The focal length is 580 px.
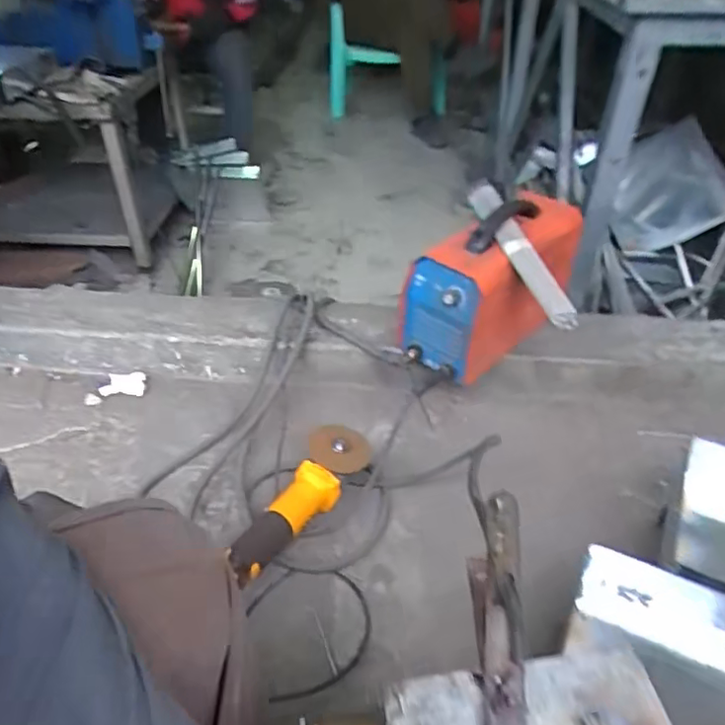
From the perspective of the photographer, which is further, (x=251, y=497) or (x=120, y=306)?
(x=120, y=306)

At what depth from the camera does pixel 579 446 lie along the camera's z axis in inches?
38.83

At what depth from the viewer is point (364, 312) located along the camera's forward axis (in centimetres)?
112.8

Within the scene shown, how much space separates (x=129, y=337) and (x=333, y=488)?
1.654ft

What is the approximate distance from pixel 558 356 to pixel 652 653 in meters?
0.53

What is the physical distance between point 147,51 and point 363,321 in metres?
1.20

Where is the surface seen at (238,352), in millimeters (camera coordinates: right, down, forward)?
(-233, -19, 1085)

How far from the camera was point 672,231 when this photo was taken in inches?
65.65

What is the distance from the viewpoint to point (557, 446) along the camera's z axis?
97.9 cm

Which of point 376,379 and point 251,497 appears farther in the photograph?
point 376,379

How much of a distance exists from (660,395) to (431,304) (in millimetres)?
448

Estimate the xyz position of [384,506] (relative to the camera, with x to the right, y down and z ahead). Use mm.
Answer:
(35, 229, 922)

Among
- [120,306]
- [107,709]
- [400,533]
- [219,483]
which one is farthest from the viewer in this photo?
[120,306]

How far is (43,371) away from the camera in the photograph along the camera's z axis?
1135 millimetres

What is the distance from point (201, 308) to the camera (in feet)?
3.83

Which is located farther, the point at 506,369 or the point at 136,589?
the point at 506,369

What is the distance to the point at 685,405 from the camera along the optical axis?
40.25 inches

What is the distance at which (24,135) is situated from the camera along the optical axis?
2168 millimetres

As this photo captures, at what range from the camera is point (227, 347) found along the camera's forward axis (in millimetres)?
1080

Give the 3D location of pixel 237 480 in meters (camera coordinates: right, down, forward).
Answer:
(-0.212, 0.201, 0.978)

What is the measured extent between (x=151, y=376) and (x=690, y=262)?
146.8 centimetres

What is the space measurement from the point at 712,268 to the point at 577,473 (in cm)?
85.8

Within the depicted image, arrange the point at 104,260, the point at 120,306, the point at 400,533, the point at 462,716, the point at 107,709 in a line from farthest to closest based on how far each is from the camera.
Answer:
1. the point at 104,260
2. the point at 120,306
3. the point at 400,533
4. the point at 462,716
5. the point at 107,709
